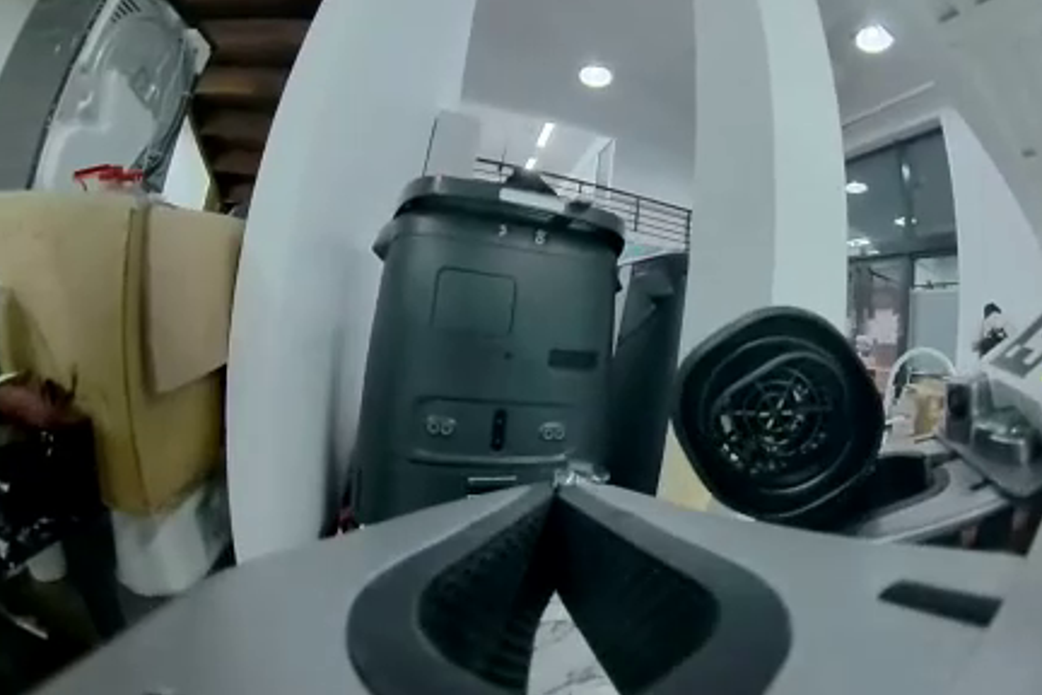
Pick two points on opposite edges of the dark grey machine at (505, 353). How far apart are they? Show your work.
Real size ~ 52.3 cm
Opposite edges: (369, 342), (612, 362)
Size in pixels = sqrt((612 - 369)**2 + (362 - 342)**2) = 244 px
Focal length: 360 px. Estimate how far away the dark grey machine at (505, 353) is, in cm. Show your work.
Depth = focal length * real size / size in pixels = 360 * 52.3 / 244 = 77.2 cm
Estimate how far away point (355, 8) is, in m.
0.54
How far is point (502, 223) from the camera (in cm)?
71.4
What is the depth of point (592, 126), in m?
5.96
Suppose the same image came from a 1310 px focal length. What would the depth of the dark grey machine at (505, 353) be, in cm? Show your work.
Depth = focal length * real size / size in pixels = 1310 * 52.3 / 244 = 280.8 cm
